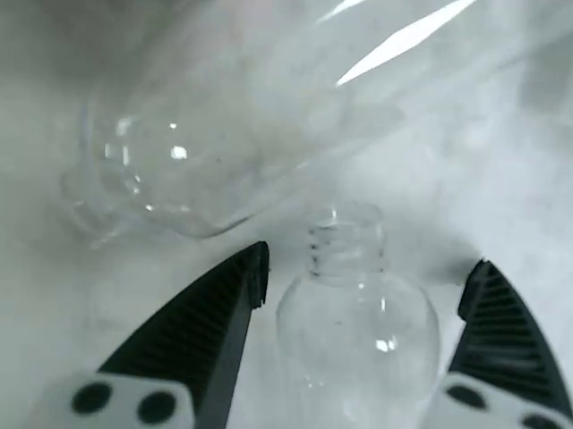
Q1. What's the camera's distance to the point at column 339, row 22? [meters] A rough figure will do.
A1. The point at column 339, row 22 sits about 0.11 meters away.

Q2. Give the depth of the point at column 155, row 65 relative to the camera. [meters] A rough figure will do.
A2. The depth is 0.12 meters.

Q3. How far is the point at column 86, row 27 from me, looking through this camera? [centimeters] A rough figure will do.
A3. The camera is 11 centimeters from the point at column 86, row 27.

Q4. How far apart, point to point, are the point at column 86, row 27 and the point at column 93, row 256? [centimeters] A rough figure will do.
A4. Roughly 7 centimeters in a straight line.

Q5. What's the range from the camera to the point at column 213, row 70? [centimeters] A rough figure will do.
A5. Roughly 12 centimeters from the viewpoint.

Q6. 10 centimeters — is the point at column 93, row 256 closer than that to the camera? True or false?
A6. False.

